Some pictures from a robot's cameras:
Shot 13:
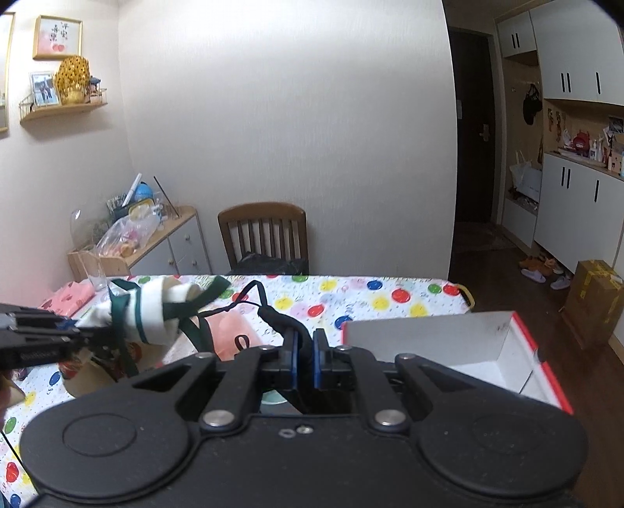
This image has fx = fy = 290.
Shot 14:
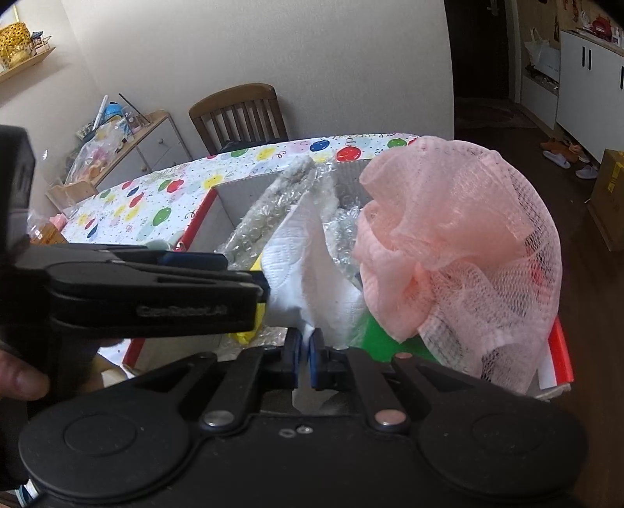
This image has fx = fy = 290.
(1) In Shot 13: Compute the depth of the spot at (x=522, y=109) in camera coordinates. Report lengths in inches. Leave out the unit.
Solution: 74.4
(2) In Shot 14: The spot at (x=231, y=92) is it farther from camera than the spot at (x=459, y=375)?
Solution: Yes.
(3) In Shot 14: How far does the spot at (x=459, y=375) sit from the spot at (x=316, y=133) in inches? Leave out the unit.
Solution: 48.7
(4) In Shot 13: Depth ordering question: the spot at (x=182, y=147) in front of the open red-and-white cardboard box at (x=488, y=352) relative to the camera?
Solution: No.
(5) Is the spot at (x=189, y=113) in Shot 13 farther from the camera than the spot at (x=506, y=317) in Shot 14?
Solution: Yes.
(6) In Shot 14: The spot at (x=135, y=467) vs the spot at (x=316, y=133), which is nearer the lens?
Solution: spot at (x=135, y=467)
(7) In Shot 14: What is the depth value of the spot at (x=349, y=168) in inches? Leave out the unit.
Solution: 9.8
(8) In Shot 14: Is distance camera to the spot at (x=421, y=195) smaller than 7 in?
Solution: Yes.
